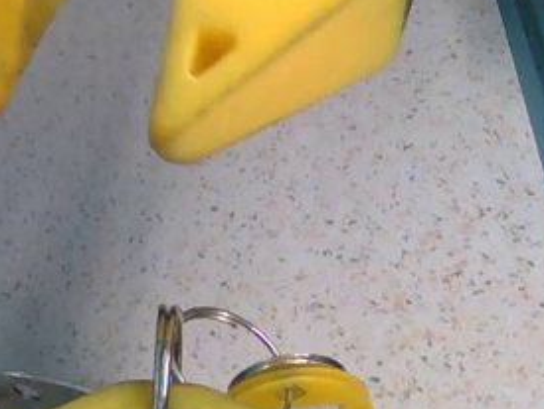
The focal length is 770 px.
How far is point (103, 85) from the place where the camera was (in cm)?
46.6

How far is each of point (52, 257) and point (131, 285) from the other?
4.8 centimetres

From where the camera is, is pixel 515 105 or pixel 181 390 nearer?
pixel 181 390

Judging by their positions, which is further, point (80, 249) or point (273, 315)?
point (80, 249)

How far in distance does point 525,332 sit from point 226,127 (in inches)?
9.92

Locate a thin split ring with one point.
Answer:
(163, 350)

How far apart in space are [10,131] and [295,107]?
38.2 cm

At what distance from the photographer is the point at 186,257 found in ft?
1.203

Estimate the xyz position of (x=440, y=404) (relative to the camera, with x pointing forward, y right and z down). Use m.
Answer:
(0.304, 0.061, 0.074)

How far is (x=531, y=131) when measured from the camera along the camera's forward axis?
0.391 meters

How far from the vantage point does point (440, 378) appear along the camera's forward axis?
312 millimetres

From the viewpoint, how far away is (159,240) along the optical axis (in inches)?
14.84

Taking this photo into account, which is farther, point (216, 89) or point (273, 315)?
point (273, 315)

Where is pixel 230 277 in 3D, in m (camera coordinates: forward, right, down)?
(0.355, -0.020, 0.033)

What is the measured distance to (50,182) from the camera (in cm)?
41.5

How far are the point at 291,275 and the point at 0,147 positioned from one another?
0.201 meters

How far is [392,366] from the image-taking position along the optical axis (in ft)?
1.040

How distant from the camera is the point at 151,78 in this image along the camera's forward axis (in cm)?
46.5
